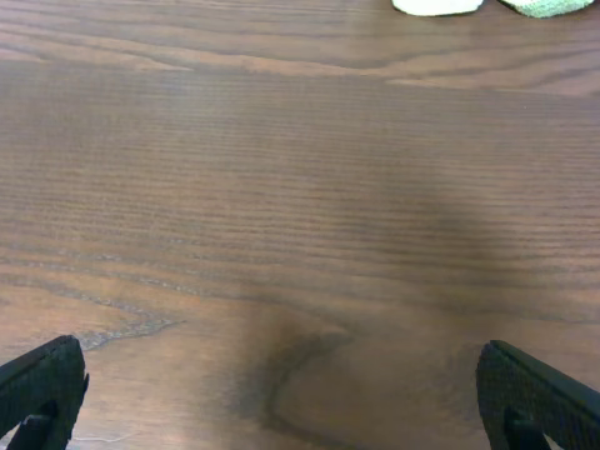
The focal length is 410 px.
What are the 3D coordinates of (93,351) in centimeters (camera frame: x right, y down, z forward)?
(-9.5, 5.8, 18.0)

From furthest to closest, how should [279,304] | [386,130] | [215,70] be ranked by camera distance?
1. [215,70]
2. [386,130]
3. [279,304]

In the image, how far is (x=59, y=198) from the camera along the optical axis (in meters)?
0.222

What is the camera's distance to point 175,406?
171 millimetres

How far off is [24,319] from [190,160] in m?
0.120

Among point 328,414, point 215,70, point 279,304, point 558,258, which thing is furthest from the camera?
point 215,70

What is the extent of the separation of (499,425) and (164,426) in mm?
134

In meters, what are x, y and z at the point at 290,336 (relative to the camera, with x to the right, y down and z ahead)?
(-0.005, 0.052, 0.190)

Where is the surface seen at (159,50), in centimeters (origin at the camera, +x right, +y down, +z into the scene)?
(-10.4, -12.9, 29.1)

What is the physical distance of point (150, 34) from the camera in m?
0.300

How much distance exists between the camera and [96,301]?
19.3 centimetres

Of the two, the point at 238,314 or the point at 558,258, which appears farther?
the point at 558,258

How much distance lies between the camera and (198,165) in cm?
23.9

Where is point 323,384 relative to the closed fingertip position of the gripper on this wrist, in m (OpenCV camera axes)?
(0.016, 0.036, 0.086)

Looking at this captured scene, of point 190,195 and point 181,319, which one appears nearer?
point 181,319

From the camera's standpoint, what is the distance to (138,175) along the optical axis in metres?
0.232

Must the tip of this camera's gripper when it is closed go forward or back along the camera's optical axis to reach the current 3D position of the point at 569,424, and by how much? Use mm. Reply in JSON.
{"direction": "back", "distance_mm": 26}

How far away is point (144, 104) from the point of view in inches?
10.34

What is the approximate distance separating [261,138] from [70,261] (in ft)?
0.426

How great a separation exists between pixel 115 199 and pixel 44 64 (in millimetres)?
139

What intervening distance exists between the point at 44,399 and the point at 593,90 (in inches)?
14.01

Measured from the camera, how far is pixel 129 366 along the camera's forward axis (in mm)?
178

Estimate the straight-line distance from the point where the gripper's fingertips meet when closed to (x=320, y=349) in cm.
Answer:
9.8

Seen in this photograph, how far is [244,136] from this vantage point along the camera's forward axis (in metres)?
0.252

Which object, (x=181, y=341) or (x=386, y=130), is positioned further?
(x=386, y=130)

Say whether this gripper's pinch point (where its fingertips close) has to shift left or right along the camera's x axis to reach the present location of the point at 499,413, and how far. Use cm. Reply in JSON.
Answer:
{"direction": "right", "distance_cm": 4.8}

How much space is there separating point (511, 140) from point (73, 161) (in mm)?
272
